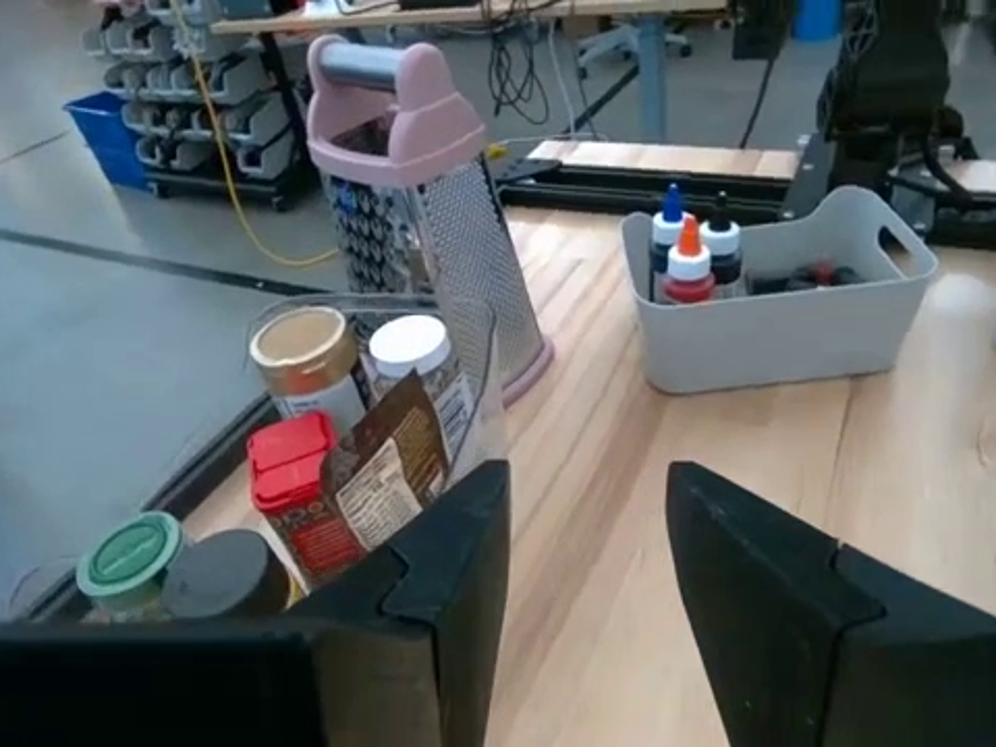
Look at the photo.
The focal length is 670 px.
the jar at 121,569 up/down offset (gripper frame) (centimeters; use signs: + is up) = -11.6
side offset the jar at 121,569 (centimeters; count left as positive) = 18.3
